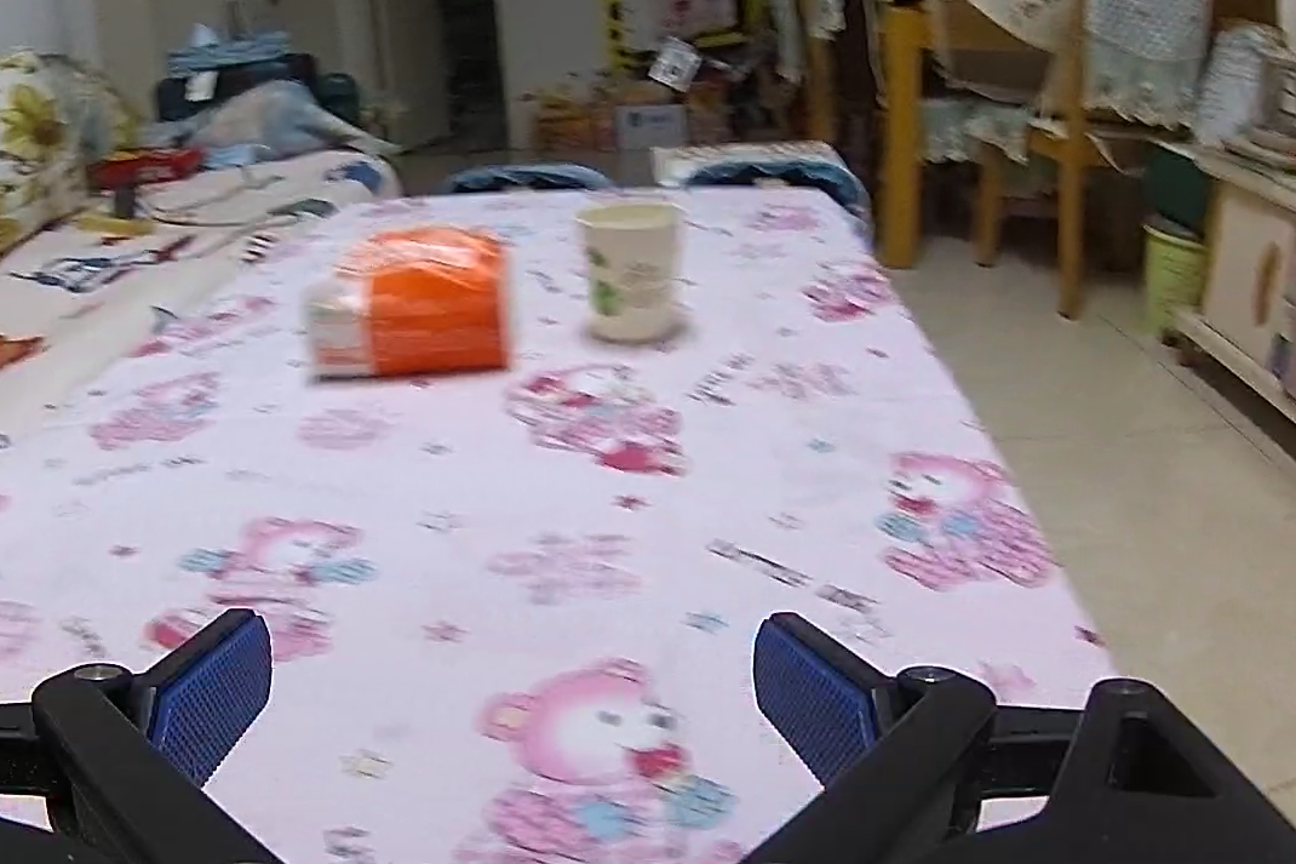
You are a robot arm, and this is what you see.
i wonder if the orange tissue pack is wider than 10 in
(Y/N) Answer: N
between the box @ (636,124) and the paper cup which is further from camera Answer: the box
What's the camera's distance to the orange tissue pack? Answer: about 19.9 in
